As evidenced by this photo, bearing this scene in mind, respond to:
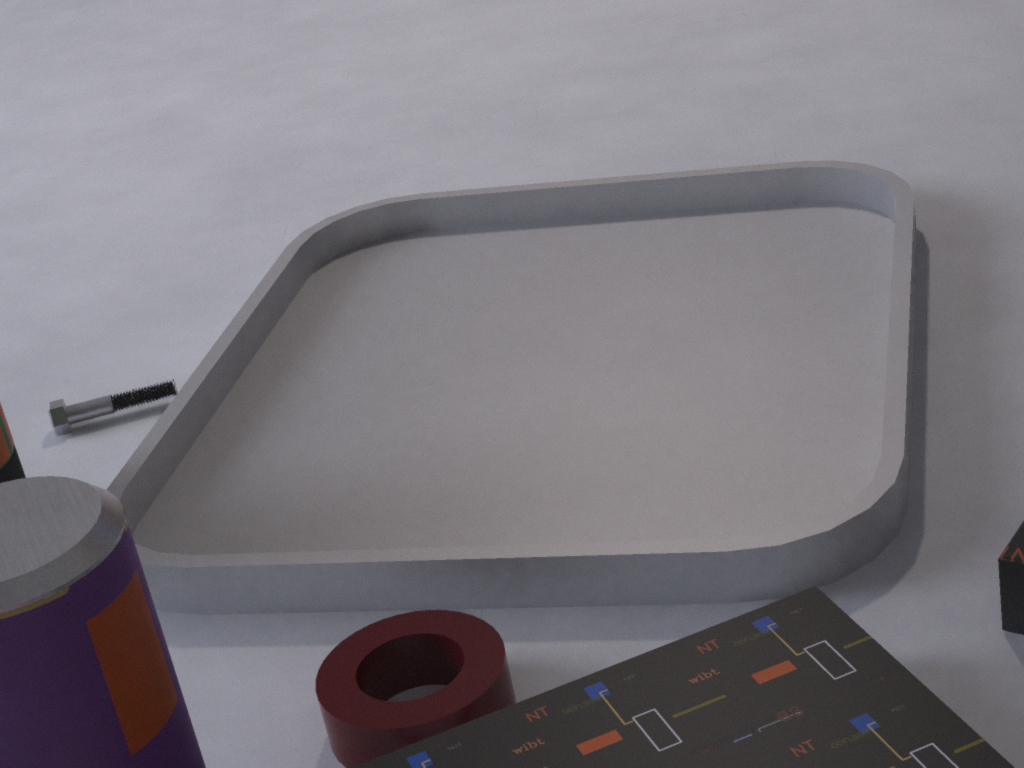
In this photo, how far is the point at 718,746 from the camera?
460 mm

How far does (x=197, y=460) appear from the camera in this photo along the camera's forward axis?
69.3cm

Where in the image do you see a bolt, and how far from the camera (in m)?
(105,405), 0.739 m

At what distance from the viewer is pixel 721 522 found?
592mm

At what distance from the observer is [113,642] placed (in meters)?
0.39

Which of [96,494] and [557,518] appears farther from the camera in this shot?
[557,518]

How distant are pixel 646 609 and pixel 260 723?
0.401 feet

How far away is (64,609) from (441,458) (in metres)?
0.29

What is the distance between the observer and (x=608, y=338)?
2.378ft

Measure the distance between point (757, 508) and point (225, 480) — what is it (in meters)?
0.20

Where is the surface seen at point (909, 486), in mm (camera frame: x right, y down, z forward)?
(131, 34, 597)

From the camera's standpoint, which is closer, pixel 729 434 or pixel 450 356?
pixel 729 434

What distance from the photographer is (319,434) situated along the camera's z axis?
0.69 m

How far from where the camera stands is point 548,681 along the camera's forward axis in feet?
1.76

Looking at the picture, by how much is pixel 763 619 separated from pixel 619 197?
1.182 ft

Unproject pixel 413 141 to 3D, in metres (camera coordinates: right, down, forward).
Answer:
(-0.053, -0.131, 0.984)

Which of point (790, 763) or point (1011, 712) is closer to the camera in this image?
point (790, 763)

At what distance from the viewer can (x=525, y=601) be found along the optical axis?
1.877ft
